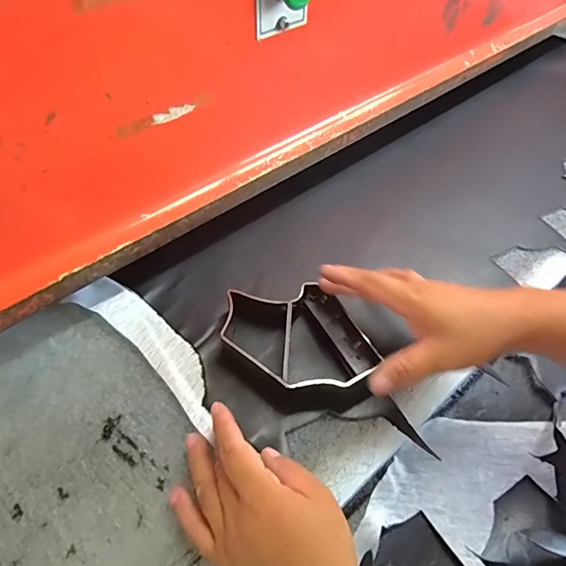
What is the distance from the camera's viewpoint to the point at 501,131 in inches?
25.07

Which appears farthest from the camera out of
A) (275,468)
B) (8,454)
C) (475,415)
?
(475,415)

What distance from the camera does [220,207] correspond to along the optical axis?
445 mm

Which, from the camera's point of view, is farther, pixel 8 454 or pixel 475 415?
pixel 475 415

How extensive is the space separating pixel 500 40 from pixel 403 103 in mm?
266

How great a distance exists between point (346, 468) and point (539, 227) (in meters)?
0.38

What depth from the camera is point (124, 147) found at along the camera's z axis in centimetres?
36.1

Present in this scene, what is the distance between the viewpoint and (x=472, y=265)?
0.48 m

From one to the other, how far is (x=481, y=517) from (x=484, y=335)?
161 millimetres

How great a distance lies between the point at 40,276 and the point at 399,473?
0.35 m

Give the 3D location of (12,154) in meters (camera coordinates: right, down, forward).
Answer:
(-0.190, -0.090, 0.302)

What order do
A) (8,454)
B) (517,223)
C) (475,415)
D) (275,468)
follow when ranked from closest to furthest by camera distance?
(275,468) < (8,454) < (475,415) < (517,223)

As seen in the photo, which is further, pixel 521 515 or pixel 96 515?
pixel 521 515

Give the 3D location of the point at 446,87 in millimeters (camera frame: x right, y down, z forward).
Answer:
(237, -283, 623)

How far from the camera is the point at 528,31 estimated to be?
71.1 centimetres

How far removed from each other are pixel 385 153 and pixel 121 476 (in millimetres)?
498

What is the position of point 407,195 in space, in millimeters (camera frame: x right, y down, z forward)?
(154, -109, 532)

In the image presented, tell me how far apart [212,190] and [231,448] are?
0.26m

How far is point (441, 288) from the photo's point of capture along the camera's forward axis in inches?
13.25

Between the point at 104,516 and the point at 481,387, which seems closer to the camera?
the point at 104,516

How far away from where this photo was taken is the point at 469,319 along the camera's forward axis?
1.027ft

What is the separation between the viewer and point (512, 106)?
0.69 metres

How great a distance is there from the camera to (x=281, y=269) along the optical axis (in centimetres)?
45.9
